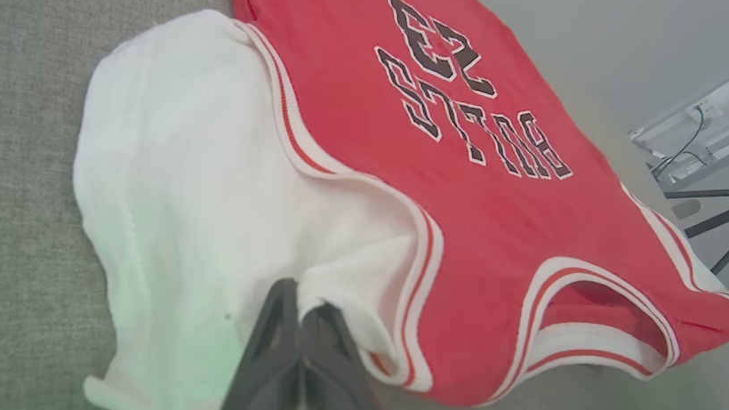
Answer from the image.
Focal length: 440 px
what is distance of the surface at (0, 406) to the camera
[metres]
0.094 metres
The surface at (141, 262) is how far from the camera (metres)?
0.115 metres
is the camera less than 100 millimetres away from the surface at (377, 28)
no
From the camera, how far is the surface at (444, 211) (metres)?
0.216 metres
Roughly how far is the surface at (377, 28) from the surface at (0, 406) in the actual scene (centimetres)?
25.7 centimetres
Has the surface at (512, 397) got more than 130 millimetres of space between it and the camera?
yes
